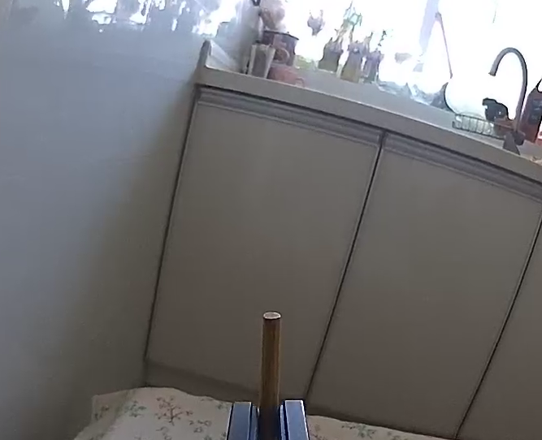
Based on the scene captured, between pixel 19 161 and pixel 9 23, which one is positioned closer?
pixel 9 23

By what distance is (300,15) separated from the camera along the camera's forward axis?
156.1 centimetres

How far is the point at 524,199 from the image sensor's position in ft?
3.31

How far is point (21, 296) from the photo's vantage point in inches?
20.23

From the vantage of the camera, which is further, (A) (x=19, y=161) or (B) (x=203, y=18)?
(B) (x=203, y=18)

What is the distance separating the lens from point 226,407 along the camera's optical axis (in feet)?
2.06

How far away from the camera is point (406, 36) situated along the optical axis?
5.291ft

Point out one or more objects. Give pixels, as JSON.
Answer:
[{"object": "wooden chopstick", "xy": [271, 368]}]

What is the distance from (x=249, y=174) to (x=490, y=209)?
524 mm

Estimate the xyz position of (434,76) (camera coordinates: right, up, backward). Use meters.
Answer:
(0.541, 0.492, -1.578)

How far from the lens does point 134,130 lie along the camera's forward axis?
759 millimetres

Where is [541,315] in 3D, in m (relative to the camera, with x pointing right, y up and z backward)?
(0.640, -0.208, -1.046)

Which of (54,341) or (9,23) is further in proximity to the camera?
(54,341)

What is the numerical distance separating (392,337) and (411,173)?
368 millimetres

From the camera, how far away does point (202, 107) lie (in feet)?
3.43

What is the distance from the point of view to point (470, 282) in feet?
3.44

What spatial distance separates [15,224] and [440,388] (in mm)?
997

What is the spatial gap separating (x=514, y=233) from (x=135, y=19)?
87.3 cm
